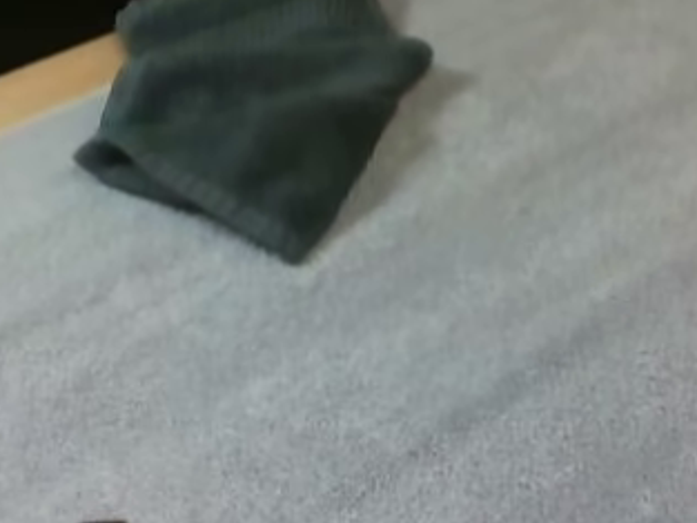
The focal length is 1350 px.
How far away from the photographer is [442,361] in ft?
1.686

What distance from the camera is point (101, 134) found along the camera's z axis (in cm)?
57.1

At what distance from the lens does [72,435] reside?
48.6cm

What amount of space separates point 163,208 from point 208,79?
0.063m

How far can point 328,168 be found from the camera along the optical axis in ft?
1.901

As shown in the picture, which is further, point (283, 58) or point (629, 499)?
point (283, 58)

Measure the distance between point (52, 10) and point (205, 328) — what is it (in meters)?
0.354

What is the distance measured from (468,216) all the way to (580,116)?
0.093m

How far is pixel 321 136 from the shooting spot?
1.931ft

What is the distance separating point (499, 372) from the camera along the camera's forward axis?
1.668ft

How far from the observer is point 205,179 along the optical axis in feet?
1.815

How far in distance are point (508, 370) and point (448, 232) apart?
0.081 meters

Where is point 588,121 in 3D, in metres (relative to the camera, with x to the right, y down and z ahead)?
(0.113, -0.066, 0.629)

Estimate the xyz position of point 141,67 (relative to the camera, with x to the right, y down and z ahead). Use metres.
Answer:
(-0.088, -0.082, 0.576)

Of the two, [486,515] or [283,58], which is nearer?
[486,515]

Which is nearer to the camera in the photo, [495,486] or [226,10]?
[495,486]

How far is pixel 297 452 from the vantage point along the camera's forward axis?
1.583ft

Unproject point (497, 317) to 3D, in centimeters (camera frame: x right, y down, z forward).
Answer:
(5.9, 2.2, 53.1)

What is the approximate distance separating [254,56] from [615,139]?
170mm

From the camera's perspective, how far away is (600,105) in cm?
63.7

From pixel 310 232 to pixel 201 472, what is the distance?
0.121 m
